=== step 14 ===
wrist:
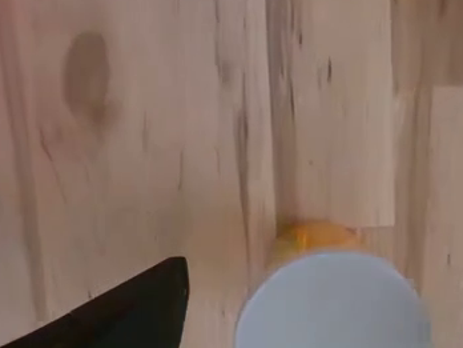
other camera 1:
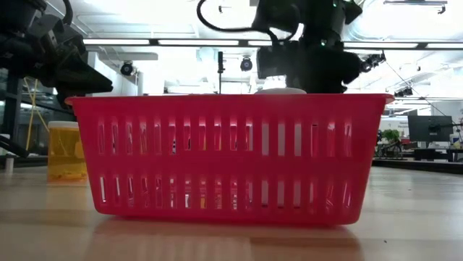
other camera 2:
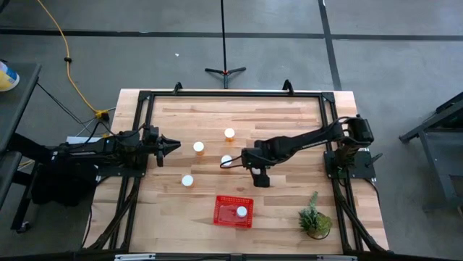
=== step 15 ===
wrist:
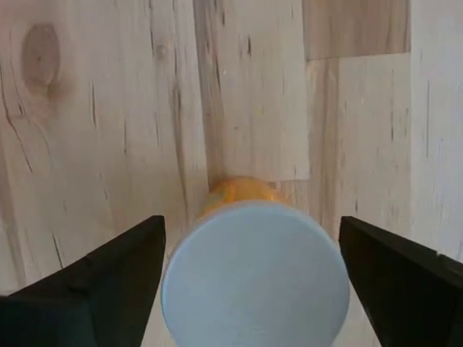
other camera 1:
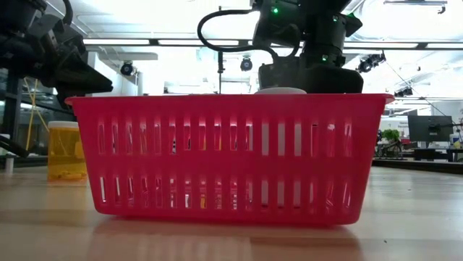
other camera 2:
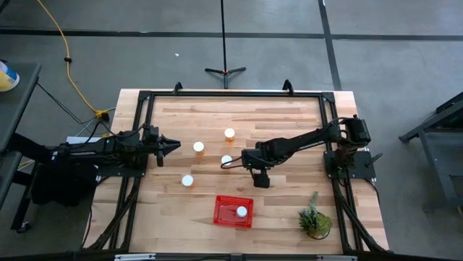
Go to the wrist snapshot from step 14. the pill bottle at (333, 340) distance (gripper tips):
2.0 centimetres
